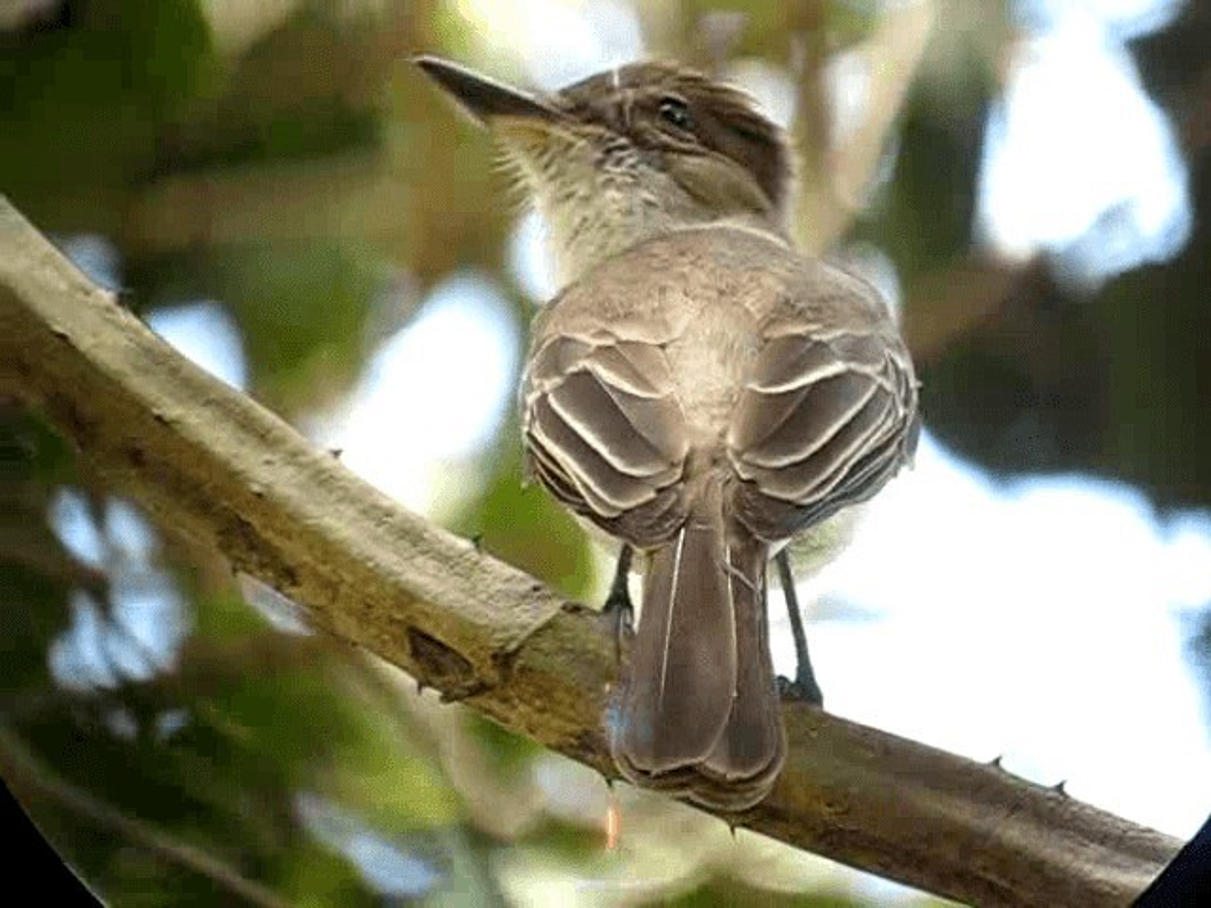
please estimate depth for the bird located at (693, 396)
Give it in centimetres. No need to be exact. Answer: 70
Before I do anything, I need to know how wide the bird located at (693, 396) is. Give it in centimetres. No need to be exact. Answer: 8
